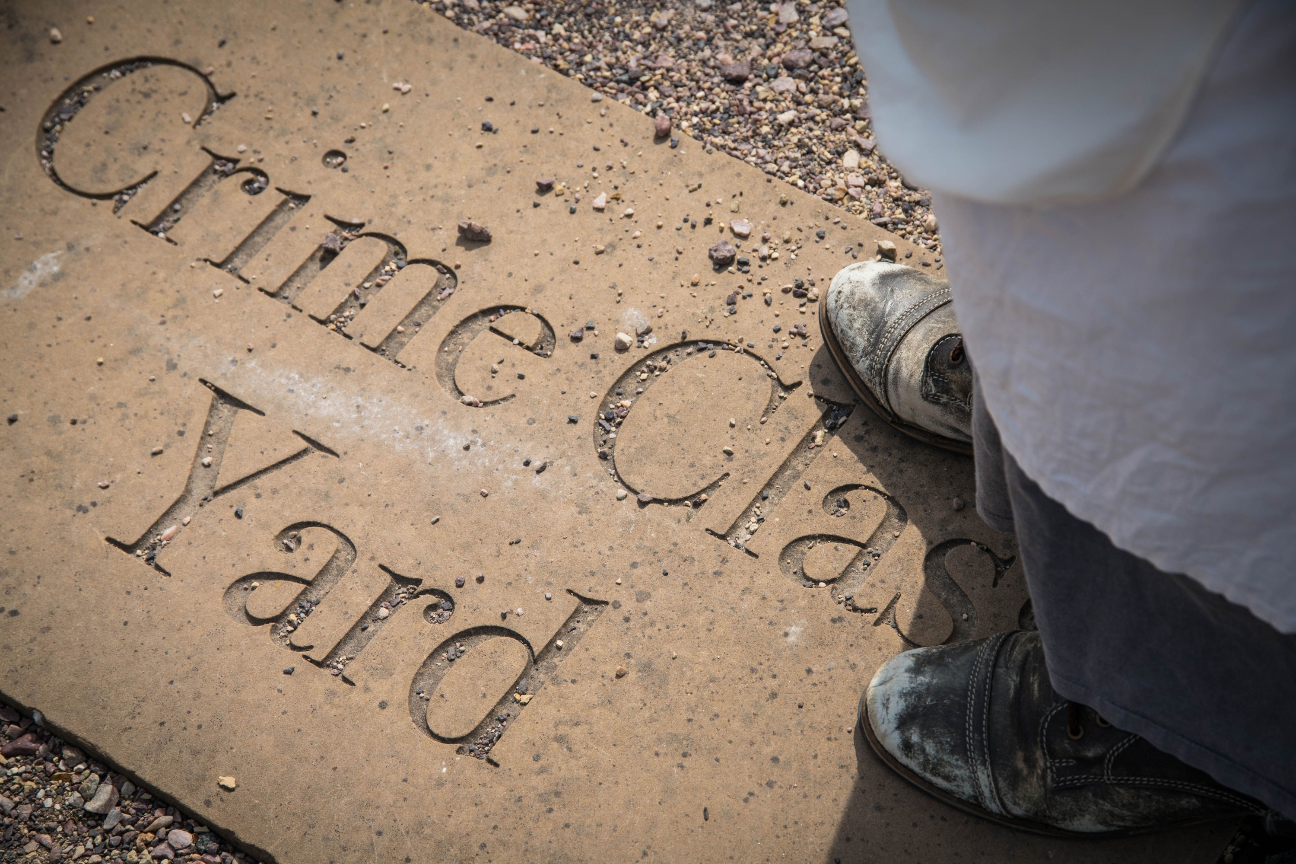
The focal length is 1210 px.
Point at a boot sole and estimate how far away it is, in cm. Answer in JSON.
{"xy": [998, 817], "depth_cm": 72.3}
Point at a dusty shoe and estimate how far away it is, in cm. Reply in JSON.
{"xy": [1027, 747], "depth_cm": 70.1}
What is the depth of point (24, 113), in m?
1.03
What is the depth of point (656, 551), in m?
0.83
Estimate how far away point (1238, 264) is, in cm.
43.6
